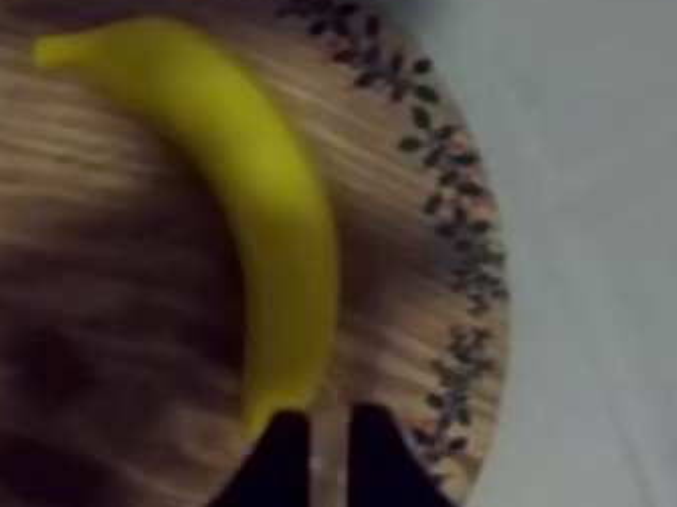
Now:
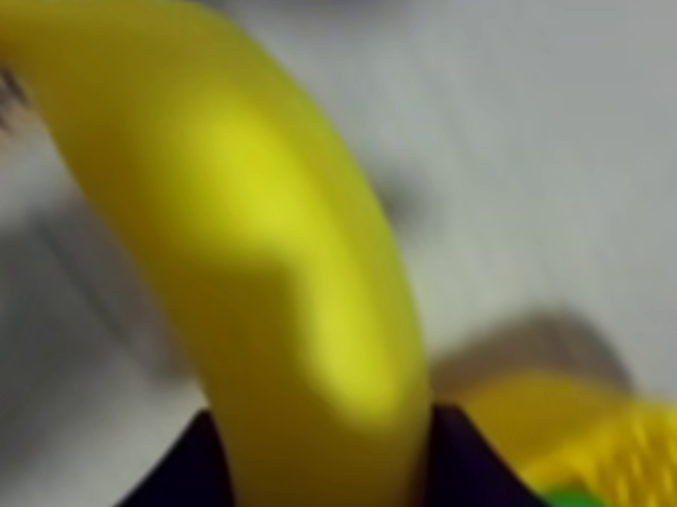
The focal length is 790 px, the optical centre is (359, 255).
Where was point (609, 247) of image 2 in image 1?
out of view
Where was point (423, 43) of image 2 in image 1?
out of view
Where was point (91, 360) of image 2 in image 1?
out of view
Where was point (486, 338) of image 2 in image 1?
out of view
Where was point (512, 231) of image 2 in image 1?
out of view
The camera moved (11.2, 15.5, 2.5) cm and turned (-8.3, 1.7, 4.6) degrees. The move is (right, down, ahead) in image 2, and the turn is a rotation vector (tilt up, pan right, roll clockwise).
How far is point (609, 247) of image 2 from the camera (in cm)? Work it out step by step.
Same point in image 1: out of view, so can't triangulate
Depth by eye ≈ 36.2 cm
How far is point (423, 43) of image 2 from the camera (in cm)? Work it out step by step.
Same point in image 1: out of view, so can't triangulate
Depth by eye ≈ 31.4 cm
